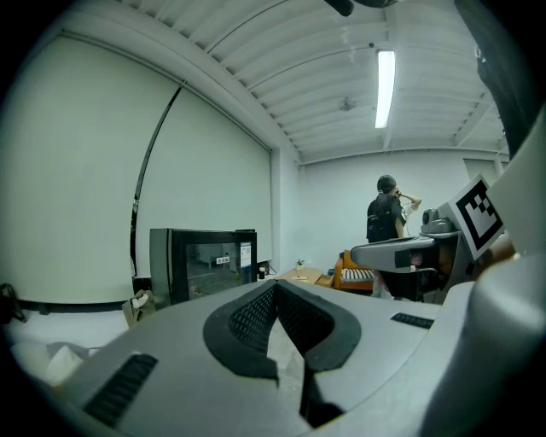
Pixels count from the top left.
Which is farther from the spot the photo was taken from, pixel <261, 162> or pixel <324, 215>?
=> pixel <324, 215>
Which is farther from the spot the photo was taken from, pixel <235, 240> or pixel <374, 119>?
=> pixel <374, 119>
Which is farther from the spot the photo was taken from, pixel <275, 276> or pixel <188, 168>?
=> pixel <275, 276>
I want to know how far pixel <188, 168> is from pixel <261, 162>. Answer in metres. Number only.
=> 1.22
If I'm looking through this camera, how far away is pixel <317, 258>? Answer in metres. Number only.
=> 2.63
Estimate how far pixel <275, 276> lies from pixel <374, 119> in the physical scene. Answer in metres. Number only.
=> 3.08
